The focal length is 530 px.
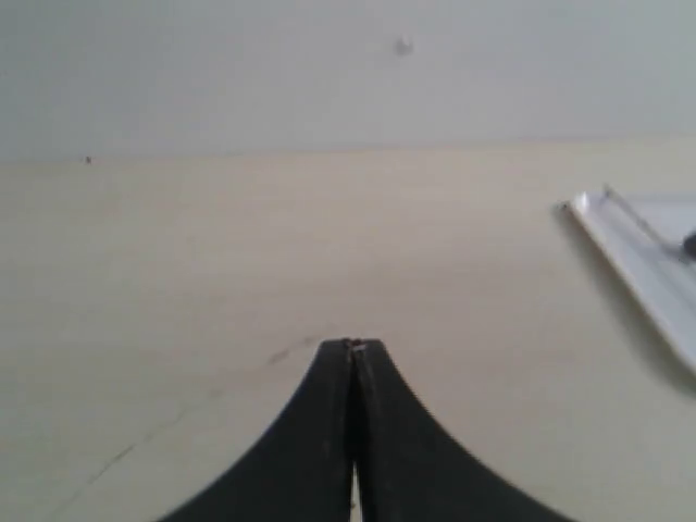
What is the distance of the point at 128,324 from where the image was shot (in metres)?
0.411

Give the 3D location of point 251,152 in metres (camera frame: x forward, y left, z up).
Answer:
(0.694, 0.122, 0.109)

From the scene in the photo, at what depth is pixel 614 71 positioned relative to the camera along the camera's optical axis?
689mm

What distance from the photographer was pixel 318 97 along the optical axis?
66.3 centimetres

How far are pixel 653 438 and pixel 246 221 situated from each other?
0.386 metres

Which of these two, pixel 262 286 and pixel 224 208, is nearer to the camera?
pixel 262 286

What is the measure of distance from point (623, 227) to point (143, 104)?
545 mm

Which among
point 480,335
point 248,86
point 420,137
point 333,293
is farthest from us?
point 420,137

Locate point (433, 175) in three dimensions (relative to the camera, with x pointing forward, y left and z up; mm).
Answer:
(634, -103, 72)

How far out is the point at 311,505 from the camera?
0.061 m

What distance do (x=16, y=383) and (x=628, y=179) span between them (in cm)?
62.2

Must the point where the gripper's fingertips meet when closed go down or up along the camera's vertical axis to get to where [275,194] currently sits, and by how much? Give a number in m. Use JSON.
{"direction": "up", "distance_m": 0.079}

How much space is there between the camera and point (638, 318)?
0.415 m

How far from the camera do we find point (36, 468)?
0.307 m

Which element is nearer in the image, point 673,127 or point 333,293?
point 333,293

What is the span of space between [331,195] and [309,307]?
19.5 centimetres

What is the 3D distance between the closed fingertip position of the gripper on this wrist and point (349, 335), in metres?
0.284

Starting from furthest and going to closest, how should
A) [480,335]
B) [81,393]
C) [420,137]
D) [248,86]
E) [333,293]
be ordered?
[420,137], [248,86], [333,293], [480,335], [81,393]

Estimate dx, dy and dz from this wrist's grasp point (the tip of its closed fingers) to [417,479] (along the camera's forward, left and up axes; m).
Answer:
(-0.053, -0.007, 0.002)

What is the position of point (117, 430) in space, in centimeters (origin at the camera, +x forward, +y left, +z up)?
(32.9, 13.9, -11.8)

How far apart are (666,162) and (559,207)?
20.2cm

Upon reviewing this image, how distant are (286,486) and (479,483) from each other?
0.92 inches

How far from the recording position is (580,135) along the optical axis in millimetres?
735

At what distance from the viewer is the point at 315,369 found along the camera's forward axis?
0.328ft

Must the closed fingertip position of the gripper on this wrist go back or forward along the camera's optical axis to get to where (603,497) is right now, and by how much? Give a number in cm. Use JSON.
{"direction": "forward", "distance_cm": 17.4}

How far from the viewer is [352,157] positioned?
685 millimetres

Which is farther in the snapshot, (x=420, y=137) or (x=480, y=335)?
(x=420, y=137)
